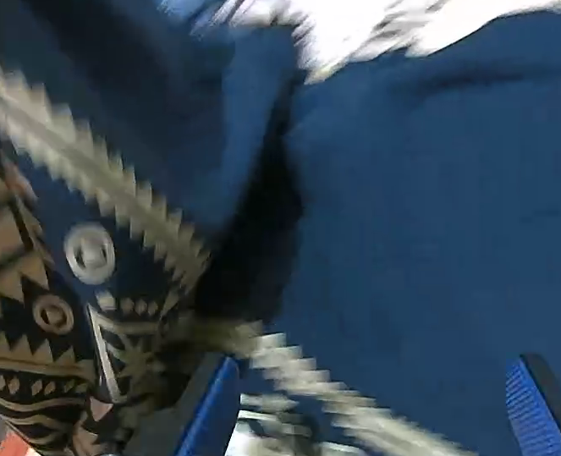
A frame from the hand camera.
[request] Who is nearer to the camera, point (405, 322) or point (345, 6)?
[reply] Point (405, 322)
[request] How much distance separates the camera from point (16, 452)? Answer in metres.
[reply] 0.312 m
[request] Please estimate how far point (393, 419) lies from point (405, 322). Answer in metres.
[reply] 0.036 m
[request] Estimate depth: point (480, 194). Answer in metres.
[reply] 0.192 m
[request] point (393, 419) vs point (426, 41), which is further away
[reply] Point (426, 41)
